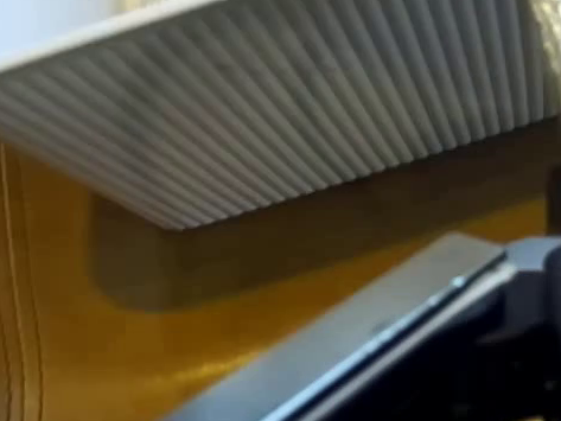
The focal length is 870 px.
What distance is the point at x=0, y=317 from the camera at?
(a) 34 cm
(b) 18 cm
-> a
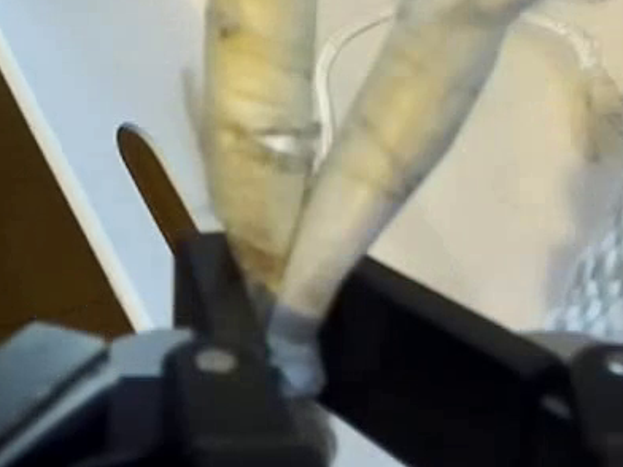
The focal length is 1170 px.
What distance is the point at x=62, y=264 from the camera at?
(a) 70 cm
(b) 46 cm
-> b
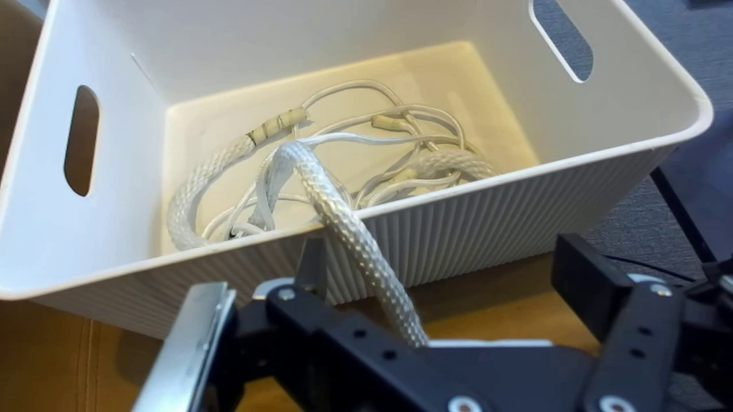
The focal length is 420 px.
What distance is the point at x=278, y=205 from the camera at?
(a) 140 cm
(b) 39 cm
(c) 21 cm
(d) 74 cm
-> b
